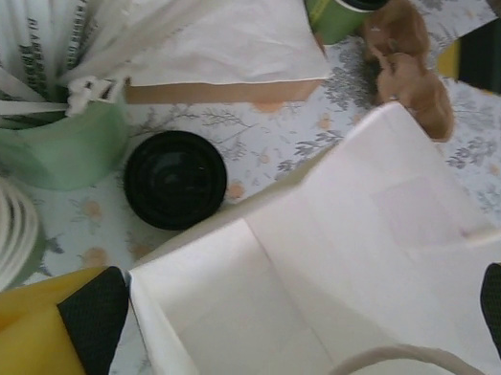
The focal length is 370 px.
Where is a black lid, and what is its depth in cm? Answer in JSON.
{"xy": [174, 184], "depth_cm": 34.9}
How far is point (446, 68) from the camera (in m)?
0.325
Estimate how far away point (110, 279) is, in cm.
8.8
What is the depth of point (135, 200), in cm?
32.0
